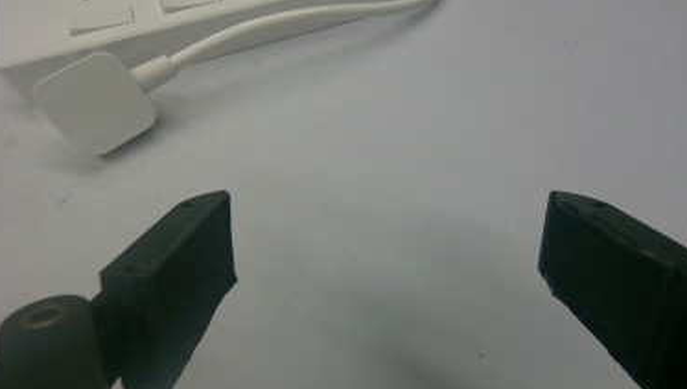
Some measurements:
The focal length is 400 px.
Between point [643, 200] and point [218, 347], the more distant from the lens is point [643, 200].
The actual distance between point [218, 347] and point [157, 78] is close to 117mm.
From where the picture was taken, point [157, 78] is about 177mm away.
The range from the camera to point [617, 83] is 202mm.
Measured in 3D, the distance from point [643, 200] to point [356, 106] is 133mm.
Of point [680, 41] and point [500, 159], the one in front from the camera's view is point [500, 159].
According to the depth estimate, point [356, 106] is 196mm from the camera.
